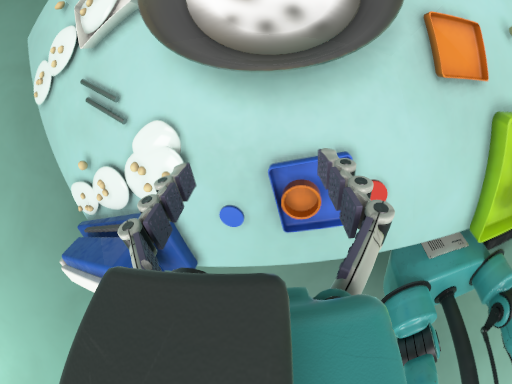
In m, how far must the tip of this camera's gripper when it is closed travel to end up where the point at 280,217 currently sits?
0.286

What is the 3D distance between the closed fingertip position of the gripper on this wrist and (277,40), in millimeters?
261

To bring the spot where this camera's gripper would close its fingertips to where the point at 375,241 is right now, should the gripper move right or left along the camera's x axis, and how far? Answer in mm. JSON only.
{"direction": "right", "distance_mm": 52}

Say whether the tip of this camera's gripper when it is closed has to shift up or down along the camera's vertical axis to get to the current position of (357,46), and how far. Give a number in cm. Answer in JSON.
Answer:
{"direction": "up", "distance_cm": 15.3}

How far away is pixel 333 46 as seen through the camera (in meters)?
0.213

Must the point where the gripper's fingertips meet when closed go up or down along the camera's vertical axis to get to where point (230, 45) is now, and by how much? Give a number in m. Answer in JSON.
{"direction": "up", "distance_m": 0.228}

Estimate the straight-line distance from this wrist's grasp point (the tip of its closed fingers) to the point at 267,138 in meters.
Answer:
0.235

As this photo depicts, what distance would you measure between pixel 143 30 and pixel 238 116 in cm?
29.7

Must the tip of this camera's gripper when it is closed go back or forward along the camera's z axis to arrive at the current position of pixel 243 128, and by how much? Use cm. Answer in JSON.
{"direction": "forward", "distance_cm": 21.6}

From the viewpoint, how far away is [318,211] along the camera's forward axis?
423 mm

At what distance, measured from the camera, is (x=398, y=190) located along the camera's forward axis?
36.2 centimetres

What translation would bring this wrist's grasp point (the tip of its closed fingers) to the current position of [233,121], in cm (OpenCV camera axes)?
(-4.0, -11.8, 21.2)

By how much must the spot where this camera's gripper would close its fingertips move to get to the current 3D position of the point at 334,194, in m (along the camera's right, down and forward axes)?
(0.050, 0.016, -0.032)

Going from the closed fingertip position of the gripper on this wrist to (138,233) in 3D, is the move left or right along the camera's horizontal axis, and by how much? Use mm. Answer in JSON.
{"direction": "left", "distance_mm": 57}

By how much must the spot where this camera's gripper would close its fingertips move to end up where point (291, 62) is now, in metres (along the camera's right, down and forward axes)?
(0.049, -0.155, 0.074)

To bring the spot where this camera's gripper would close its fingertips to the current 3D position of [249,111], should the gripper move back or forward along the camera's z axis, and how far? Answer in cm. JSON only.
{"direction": "forward", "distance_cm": 19.7}

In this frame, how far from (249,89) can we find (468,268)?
0.750 metres

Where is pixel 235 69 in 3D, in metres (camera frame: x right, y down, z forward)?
(-0.024, -0.145, 0.207)

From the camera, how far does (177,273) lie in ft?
0.086
